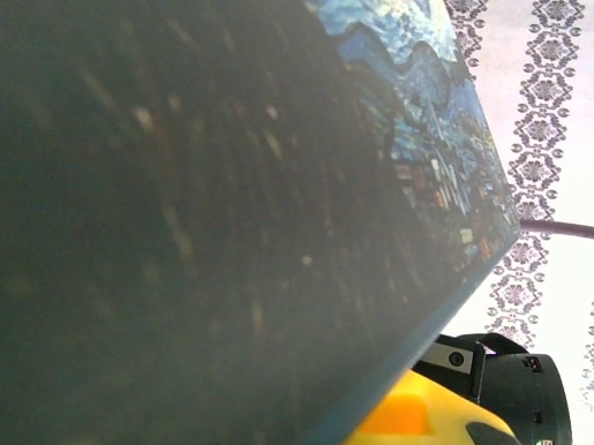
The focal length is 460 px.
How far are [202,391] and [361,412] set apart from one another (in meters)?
0.026

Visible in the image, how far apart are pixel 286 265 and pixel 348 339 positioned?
14 mm

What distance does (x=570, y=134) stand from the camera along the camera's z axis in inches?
24.96

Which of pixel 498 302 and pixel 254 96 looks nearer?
pixel 254 96

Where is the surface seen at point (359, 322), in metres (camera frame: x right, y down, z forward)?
(0.008, 0.013, 0.061)

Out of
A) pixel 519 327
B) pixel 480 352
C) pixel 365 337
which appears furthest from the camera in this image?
pixel 519 327

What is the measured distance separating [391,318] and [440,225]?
25 millimetres

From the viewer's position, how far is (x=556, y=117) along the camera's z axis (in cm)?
63.8

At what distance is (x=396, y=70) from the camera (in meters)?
0.083

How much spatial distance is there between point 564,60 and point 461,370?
0.626 m

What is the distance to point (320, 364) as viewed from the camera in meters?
0.055

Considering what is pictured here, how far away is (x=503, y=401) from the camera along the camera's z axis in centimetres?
22.9

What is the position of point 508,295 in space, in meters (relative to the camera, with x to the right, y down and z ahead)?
(0.300, 0.104, 0.642)

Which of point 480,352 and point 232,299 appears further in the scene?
point 480,352

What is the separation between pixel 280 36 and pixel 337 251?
3.0 cm

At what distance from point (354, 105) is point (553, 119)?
686mm

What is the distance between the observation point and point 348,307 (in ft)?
0.198

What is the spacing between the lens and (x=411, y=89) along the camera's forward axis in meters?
0.087

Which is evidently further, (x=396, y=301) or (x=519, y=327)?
(x=519, y=327)

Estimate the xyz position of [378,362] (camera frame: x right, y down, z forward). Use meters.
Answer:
(0.011, 0.019, 0.063)

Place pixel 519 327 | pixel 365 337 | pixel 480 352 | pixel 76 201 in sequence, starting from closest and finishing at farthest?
pixel 76 201 → pixel 365 337 → pixel 480 352 → pixel 519 327

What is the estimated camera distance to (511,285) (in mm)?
642

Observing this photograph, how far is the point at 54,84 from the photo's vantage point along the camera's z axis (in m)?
0.039
